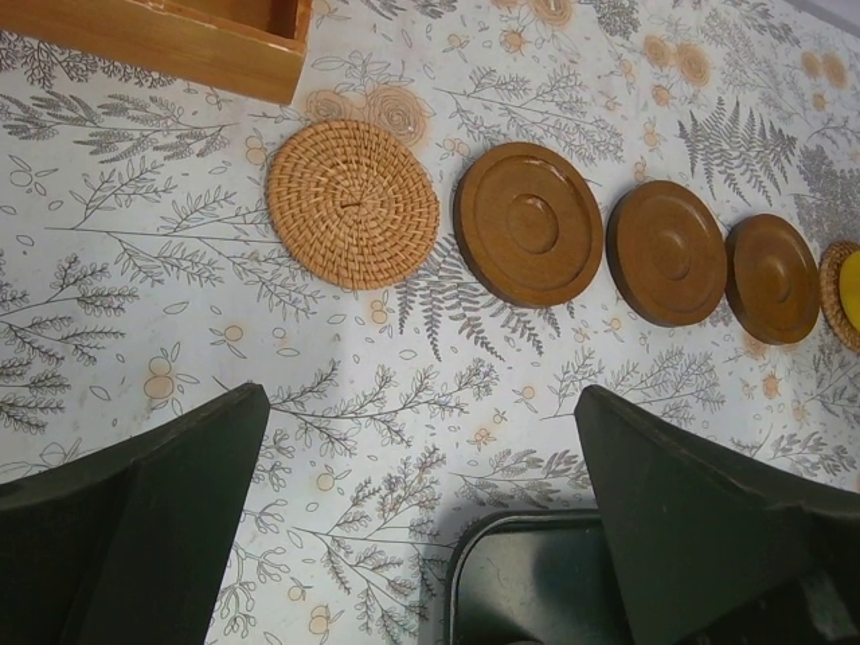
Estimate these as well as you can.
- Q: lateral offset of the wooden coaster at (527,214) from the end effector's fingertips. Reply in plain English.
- Should be 0.07 m to the right.
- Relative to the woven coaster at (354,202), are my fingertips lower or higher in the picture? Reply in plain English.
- In the picture, the fingertips appear lower than the woven coaster at (354,202).
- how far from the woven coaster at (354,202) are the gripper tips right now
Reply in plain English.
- Estimated at 0.17 m.
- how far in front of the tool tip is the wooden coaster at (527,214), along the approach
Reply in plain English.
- Still 0.19 m.
